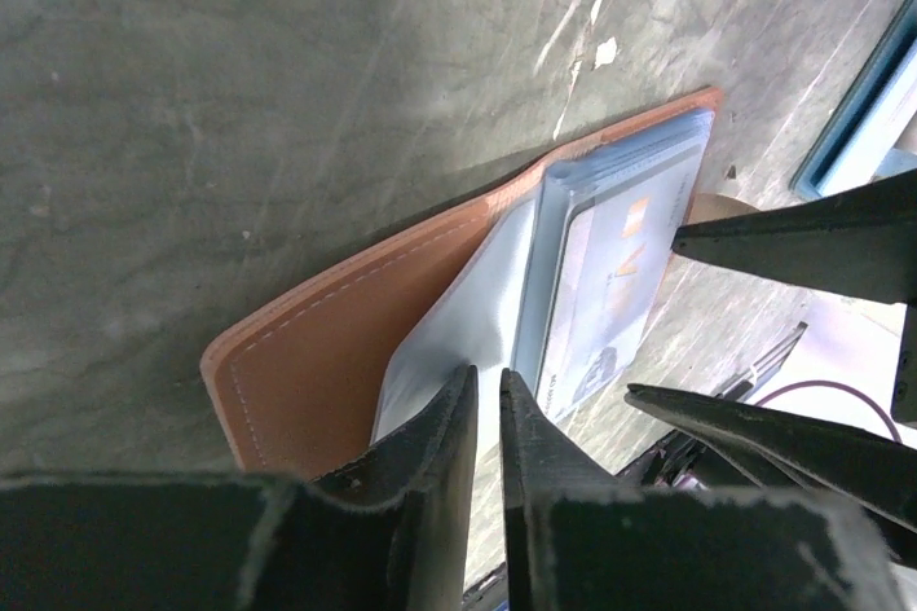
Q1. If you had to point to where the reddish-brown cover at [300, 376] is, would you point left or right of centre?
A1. left

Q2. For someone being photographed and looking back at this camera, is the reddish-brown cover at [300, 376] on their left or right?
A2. right

